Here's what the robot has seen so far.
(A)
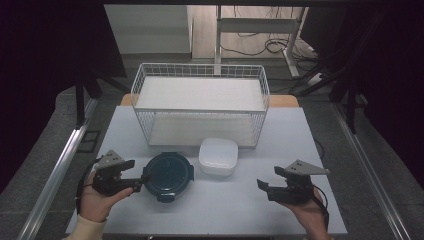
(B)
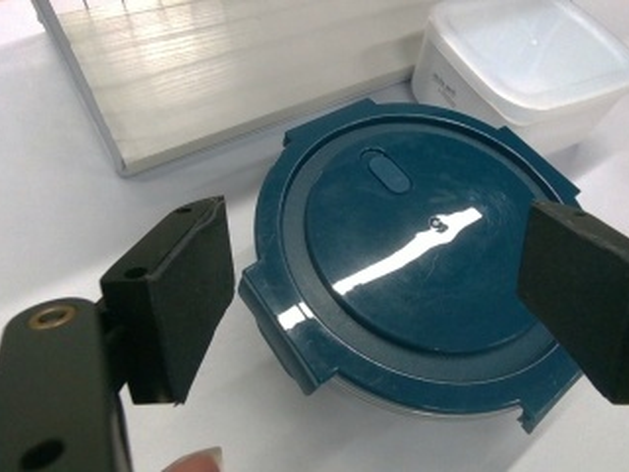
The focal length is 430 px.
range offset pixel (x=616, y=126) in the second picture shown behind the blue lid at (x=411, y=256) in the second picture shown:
6.3 in.
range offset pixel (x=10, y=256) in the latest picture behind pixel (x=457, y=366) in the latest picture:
3.1 in.
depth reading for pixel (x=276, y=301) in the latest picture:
5.9 in.
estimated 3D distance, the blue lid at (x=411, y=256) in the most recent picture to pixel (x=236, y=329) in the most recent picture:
3.8 in.
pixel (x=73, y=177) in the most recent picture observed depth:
10.0 in.
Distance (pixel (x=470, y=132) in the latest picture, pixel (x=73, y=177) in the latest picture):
8.7 in.
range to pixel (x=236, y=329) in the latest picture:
8.3 in.
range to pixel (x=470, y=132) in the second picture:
8.0 in.
